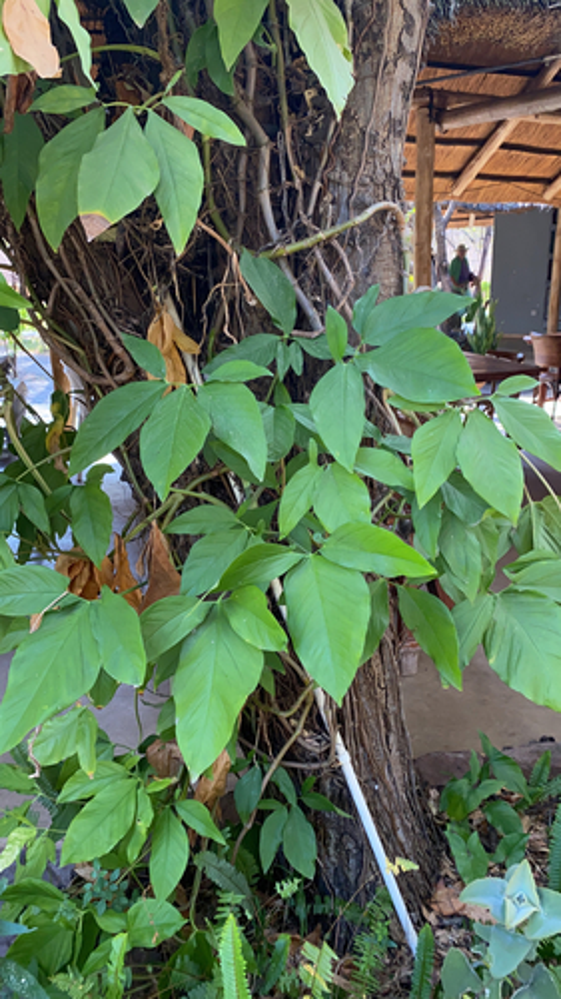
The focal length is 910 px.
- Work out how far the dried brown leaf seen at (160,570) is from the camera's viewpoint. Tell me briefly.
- About 1025 millimeters from the camera.
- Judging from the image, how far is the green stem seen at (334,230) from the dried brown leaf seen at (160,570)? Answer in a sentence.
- My estimate is 450 millimeters.
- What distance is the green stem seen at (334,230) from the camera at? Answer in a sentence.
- The camera is 1076 millimeters from the green stem seen at (334,230).
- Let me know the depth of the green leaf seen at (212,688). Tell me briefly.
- Estimated at 750 millimeters.
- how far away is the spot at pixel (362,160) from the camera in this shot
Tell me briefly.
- Estimated at 1096 millimeters.
